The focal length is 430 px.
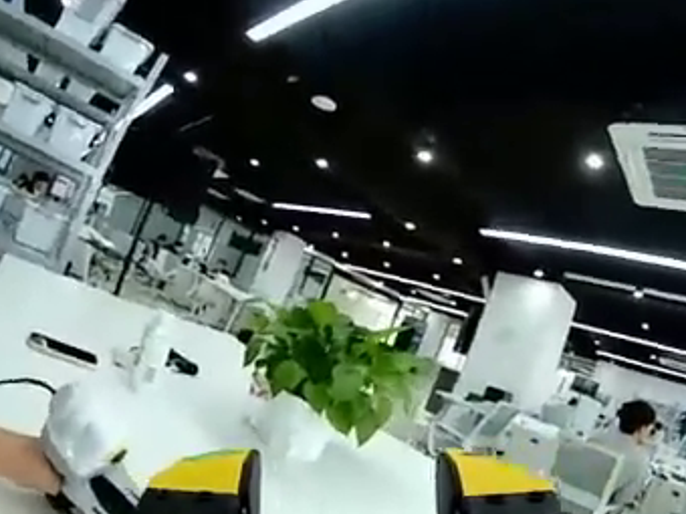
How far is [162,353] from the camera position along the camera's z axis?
0.800m

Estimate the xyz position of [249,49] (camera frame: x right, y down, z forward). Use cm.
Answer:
(-83.3, -186.5, 341.7)

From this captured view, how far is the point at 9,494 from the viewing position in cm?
27.5

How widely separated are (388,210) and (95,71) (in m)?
3.653

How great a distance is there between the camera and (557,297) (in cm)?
524.5

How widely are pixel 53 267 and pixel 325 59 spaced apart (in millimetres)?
2584

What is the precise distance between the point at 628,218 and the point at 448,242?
2190 mm

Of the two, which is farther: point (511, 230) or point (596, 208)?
point (511, 230)

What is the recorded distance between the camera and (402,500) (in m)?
0.747

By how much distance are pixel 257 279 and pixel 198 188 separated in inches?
96.74

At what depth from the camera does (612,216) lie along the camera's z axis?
3.470 metres

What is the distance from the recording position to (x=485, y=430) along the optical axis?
116.67 inches

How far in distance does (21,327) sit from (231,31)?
10.762ft

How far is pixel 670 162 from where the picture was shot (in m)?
1.914

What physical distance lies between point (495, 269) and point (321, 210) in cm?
237.5

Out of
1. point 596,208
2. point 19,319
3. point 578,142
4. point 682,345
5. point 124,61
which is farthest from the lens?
point 682,345

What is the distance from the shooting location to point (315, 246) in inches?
197.31

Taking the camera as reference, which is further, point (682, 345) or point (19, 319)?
point (682, 345)

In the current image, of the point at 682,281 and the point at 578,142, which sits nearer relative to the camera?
the point at 578,142

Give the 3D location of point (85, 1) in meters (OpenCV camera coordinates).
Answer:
(-1.498, -1.514, 1.811)

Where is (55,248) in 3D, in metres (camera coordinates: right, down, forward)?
(-1.625, -0.054, 2.006)

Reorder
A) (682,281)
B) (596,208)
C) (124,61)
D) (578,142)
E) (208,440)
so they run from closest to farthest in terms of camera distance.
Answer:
1. (208,440)
2. (124,61)
3. (578,142)
4. (596,208)
5. (682,281)

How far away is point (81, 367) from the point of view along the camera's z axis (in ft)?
2.377
